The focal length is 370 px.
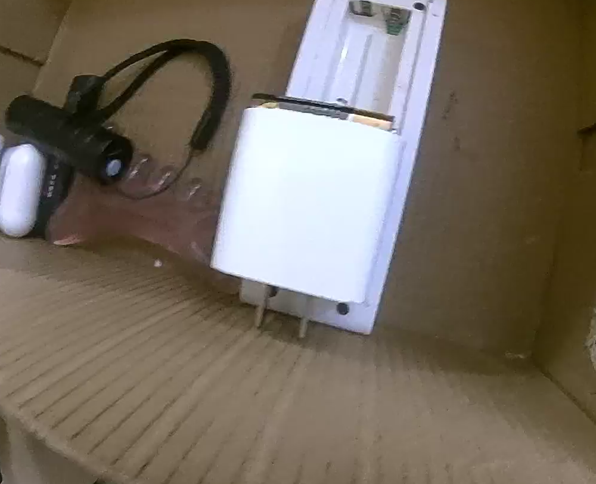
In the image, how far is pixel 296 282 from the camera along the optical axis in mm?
87

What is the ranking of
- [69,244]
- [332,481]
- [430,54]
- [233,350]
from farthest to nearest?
[69,244] → [430,54] → [233,350] → [332,481]

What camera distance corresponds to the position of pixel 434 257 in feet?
0.392

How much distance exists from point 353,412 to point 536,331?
0.090 metres

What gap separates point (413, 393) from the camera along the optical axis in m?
0.076

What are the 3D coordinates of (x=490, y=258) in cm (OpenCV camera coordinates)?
(6.7, 0.4, 11.6)

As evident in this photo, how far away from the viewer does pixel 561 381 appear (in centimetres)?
8.9

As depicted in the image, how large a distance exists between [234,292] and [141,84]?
0.104m

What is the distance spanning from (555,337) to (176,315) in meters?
0.123

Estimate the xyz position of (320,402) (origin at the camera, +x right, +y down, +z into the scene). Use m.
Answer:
(0.004, 0.031, 0.067)

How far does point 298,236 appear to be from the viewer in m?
0.086

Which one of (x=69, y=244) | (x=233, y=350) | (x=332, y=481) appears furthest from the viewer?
(x=69, y=244)

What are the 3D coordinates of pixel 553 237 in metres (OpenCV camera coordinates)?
(0.094, -0.005, 0.112)

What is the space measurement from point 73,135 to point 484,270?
0.537 feet

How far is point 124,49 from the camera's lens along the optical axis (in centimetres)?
14.8

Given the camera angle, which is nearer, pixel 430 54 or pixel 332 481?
pixel 332 481

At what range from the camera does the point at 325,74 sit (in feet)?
0.363

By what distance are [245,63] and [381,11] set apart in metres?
0.056

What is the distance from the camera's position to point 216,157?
0.447 ft

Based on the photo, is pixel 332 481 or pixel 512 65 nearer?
pixel 332 481

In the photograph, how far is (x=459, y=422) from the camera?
65 millimetres

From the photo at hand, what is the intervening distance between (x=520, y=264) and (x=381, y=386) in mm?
75

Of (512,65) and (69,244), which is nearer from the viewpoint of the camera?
(512,65)
